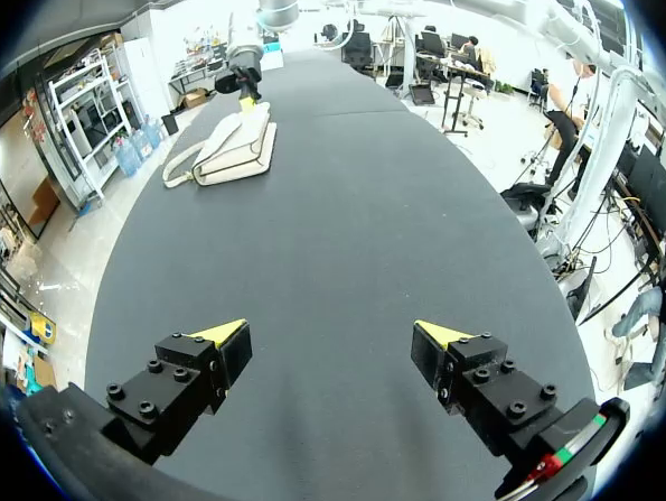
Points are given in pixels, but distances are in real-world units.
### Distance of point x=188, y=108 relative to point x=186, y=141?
about 4804 millimeters

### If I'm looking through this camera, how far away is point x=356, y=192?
about 338 millimeters

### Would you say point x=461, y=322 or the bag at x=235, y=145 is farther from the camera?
the bag at x=235, y=145

